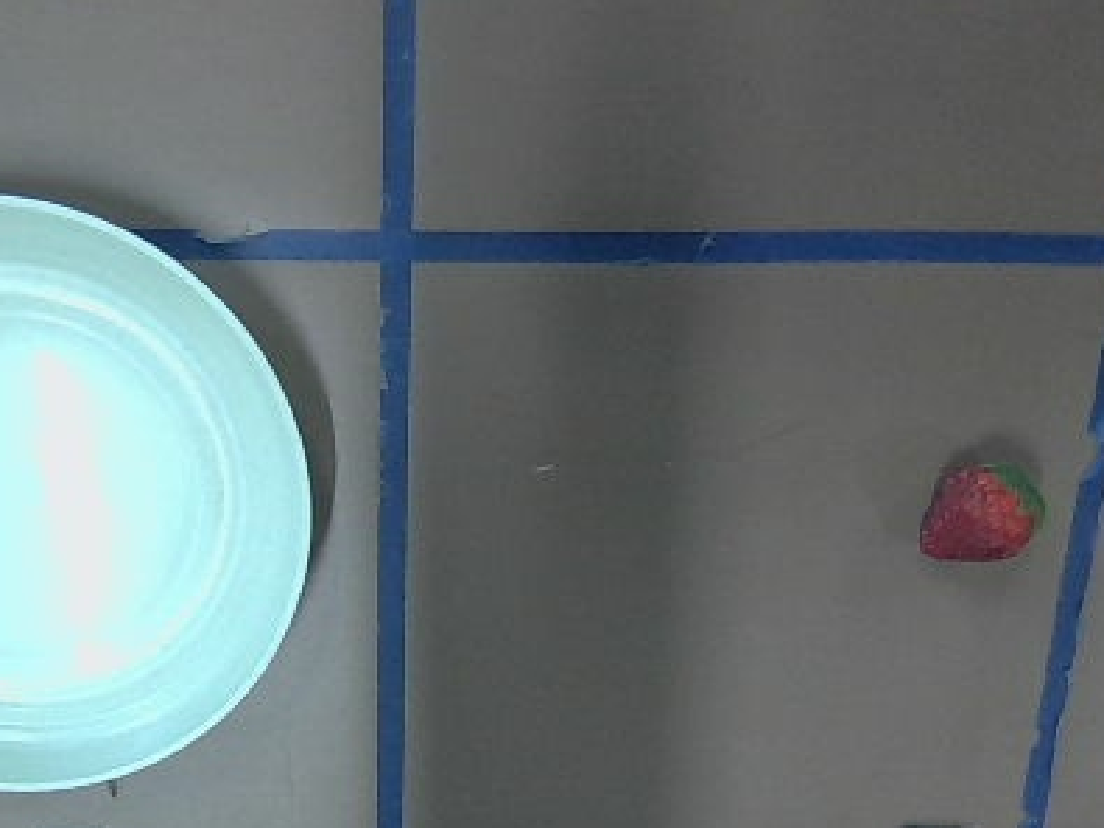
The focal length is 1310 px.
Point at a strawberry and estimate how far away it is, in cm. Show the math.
Location: (985, 510)
Opposite edges: (982, 465), (982, 560)
Size in the image = 560 - 465 = 95 px
Physical size ≈ 3.1 cm
Distance from the camera = focal length * physical size / size in the image = 1310 * 3.1 / 95 = 42.7 cm
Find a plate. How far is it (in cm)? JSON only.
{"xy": [4, 496], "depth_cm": 43.8}
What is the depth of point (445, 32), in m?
0.40
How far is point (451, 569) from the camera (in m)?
0.45
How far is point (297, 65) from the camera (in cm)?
40.2
